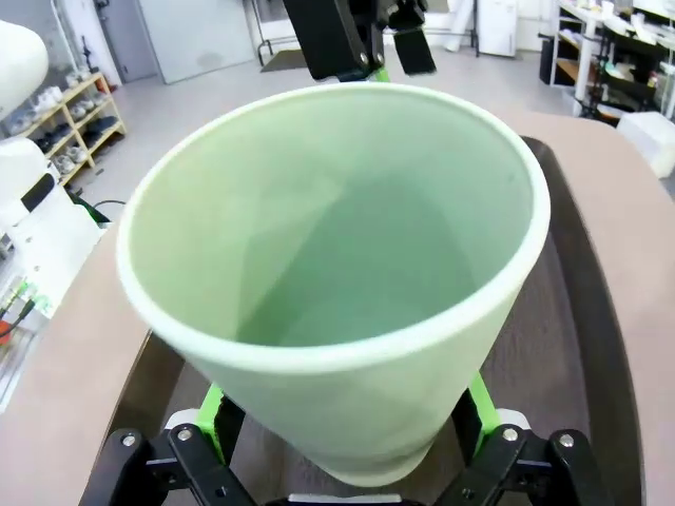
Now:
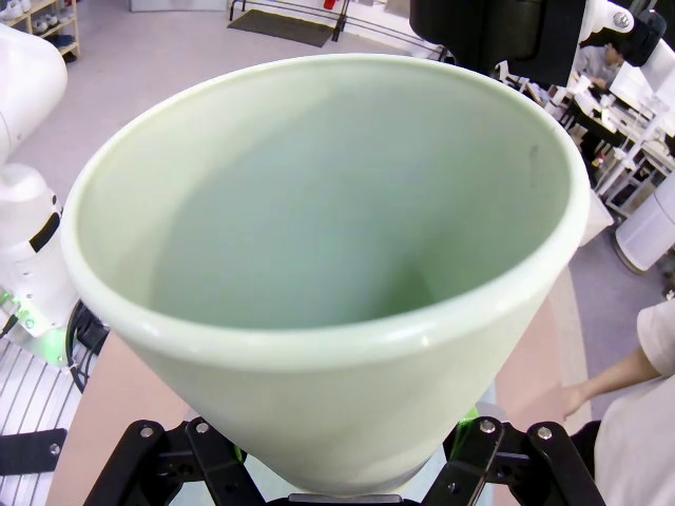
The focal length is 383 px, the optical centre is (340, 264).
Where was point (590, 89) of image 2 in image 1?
[616, 14]
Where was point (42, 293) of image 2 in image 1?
[48, 263]
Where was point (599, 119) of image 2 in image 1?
[636, 36]
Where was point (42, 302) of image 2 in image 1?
[50, 274]
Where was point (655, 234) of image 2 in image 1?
out of view
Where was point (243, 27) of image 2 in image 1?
[275, 68]
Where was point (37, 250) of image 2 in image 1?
[31, 209]
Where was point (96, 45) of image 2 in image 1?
[138, 121]
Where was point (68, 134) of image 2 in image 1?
[127, 198]
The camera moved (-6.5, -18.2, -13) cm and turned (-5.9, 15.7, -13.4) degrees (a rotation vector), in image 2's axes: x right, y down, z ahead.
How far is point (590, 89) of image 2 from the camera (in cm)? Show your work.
In image 1: (616, 14)
Lens distortion: too large to triangulate
Depth by eye ~ 204.5 cm
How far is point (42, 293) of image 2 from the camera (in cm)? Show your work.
In image 1: (48, 263)
Lens distortion: too large to triangulate
Depth by eye ~ 41.5 cm
